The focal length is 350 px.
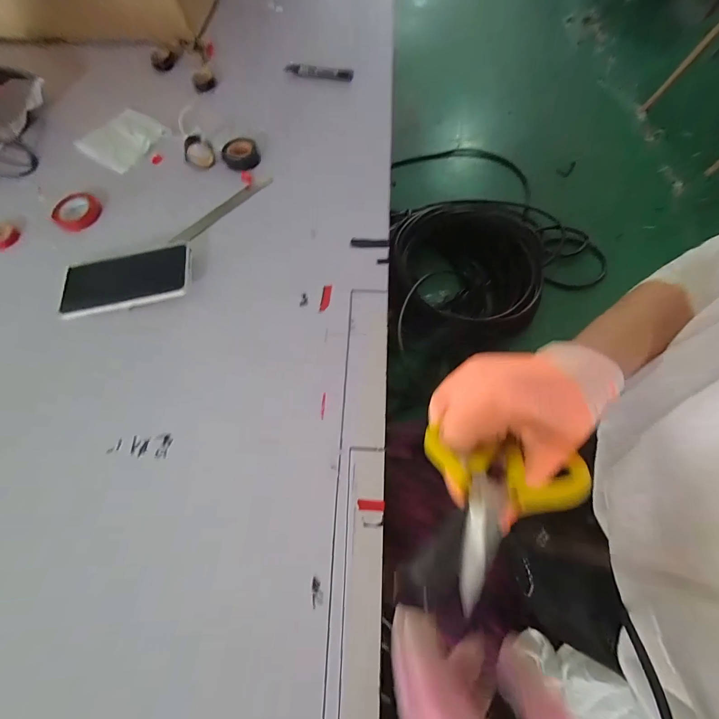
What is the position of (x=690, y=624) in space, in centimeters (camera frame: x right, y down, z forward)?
(20.0, 16.0, 21.1)

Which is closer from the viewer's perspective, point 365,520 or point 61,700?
point 365,520

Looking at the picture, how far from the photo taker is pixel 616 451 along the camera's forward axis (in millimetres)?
272

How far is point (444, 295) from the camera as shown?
1220 mm

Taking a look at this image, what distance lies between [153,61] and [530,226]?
1188 mm

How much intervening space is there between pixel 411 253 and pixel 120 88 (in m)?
0.82

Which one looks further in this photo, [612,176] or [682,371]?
[612,176]

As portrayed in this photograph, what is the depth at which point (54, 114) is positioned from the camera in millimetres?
680

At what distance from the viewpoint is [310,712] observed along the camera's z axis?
46.0 cm

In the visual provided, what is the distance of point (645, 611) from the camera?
0.24 metres

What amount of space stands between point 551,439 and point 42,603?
22.11 inches

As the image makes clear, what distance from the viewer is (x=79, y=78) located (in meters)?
0.66

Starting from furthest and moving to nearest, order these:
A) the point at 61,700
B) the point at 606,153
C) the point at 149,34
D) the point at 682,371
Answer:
the point at 606,153 → the point at 149,34 → the point at 61,700 → the point at 682,371

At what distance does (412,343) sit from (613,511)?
84.1 centimetres

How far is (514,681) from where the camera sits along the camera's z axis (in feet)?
0.63

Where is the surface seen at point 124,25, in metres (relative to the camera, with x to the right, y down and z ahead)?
(-0.437, -0.622, 0.650)

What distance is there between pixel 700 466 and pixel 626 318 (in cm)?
13.3

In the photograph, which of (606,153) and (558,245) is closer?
(558,245)

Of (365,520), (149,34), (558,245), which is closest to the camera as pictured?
(365,520)

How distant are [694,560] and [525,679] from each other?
0.412 ft

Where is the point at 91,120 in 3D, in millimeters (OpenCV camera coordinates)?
(-530, -473, 690)

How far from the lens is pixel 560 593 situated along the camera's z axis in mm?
295

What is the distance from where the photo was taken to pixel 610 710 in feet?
0.94
